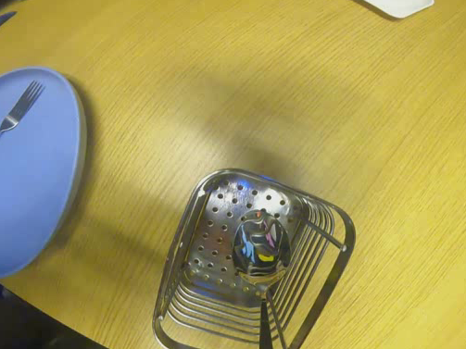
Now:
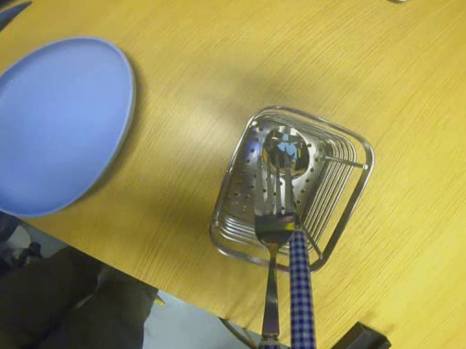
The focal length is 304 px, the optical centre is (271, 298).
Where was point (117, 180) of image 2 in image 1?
[70, 237]
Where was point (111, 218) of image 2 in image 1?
[67, 277]
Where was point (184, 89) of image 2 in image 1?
[142, 130]
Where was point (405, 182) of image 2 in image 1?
[391, 241]
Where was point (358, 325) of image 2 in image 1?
out of view
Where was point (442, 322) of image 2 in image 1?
out of view
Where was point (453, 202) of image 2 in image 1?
[444, 259]
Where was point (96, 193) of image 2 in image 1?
[51, 247]
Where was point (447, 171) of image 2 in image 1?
[440, 226]
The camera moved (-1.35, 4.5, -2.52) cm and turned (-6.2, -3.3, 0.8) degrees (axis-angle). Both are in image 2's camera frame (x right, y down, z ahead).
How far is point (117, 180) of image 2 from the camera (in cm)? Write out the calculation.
Match in image 1: (70, 237)
Lens distortion: too large to triangulate
Depth by eye ≈ 23.9 cm
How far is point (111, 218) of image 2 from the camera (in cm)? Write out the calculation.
Match in image 1: (67, 277)
Lens distortion: too large to triangulate
Depth by eye ≈ 26.1 cm
